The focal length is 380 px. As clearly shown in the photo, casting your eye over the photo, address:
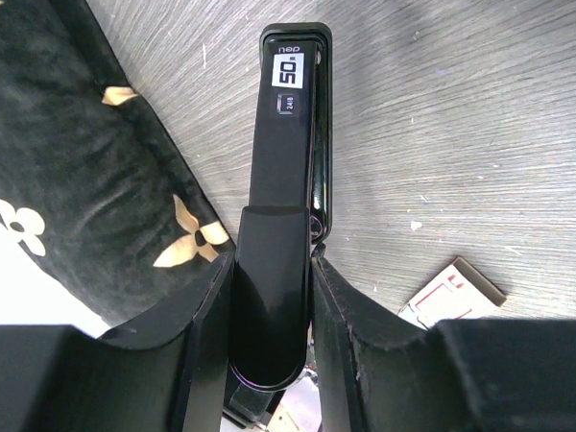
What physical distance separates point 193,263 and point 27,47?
0.336 metres

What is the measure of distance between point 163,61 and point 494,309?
0.397m

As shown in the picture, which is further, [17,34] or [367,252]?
[17,34]

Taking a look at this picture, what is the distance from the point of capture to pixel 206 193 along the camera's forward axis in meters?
0.540

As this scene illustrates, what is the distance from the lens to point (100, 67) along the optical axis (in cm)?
49.1

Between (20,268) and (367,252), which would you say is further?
(20,268)

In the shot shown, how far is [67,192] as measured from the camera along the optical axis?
0.477 m

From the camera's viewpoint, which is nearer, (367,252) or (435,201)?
(435,201)

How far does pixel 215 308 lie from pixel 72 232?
476mm

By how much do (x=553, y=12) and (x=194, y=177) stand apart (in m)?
0.454

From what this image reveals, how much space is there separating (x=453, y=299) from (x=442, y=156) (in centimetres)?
10.7

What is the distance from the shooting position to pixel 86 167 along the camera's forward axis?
18.68 inches

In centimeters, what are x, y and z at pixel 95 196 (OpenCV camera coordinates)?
(-25.0, -2.6, 48.2)

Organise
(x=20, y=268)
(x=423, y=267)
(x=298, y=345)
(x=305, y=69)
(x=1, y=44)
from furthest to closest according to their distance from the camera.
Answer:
(x=20, y=268), (x=1, y=44), (x=423, y=267), (x=305, y=69), (x=298, y=345)

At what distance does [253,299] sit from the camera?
132mm

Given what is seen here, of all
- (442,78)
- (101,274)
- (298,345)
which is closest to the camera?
(298,345)

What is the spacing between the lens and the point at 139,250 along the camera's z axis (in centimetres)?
50.6

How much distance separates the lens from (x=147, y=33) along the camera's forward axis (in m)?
0.400

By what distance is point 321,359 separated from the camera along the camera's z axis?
0.113m

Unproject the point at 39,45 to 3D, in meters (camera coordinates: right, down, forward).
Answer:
(-0.297, -0.204, 0.440)

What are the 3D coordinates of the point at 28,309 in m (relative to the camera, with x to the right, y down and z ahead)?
(-0.478, 0.172, 0.674)

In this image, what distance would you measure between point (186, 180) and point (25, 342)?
1.707 ft

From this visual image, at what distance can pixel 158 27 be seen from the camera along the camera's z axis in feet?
1.237
